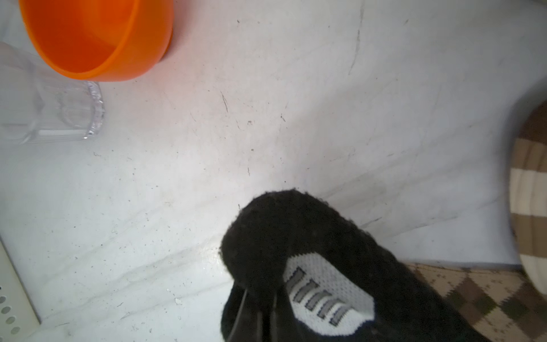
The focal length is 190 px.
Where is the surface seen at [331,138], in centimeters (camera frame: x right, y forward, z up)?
(5.0, 14.4, 2.2)

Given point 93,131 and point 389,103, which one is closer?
point 389,103

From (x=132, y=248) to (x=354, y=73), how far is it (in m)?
0.269

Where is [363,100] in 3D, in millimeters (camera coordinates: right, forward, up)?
(69, 135, 47)

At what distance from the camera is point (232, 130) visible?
165 mm

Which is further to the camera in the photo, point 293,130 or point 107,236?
point 107,236

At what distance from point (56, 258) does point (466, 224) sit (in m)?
0.442

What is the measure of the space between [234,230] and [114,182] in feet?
0.650

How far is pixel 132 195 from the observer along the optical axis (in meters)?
0.205

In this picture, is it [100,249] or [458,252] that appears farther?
[100,249]

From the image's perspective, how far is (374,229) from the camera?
0.143 m

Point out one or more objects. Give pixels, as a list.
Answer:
- black sock (296, 237)

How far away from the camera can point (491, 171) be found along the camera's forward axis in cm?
12.1

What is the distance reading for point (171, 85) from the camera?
17.6 centimetres

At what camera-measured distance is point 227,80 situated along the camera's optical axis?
0.526 ft

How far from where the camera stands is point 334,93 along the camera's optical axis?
140 millimetres

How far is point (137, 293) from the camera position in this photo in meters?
0.221

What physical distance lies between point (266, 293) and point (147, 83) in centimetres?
19.9
